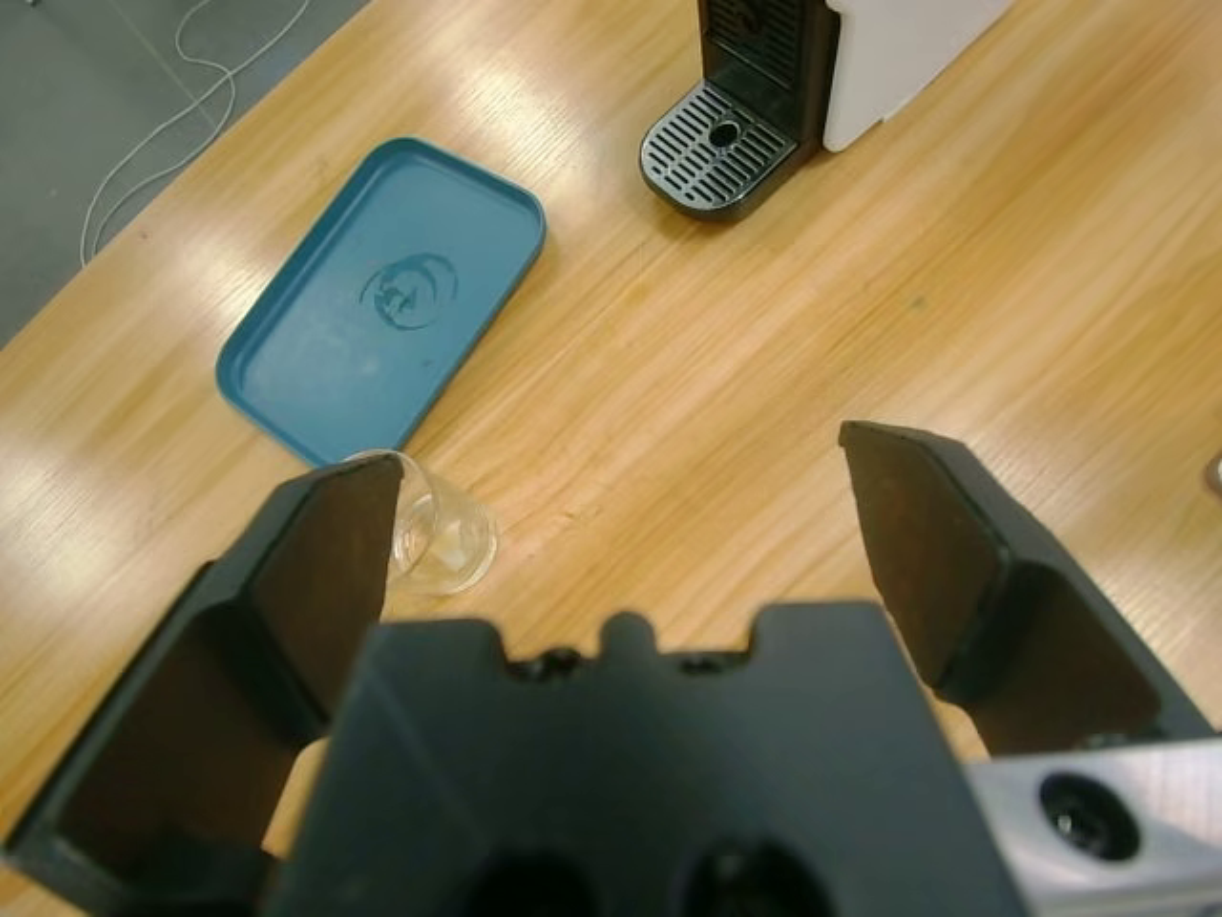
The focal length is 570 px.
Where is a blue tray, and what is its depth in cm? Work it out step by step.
Location: (354, 339)
Edge pixels: (280, 439), (479, 168)
Span in pixels = sqrt((479 - 280)**2 + (439 - 168)**2) = 336 px
True span ~ 24.0 cm
Distance from the camera = focal length * true span / span in pixels = 570 * 24.0 / 336 = 40.7 cm
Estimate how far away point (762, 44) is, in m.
0.308
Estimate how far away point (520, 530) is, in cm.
35.3
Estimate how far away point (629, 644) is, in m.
0.058
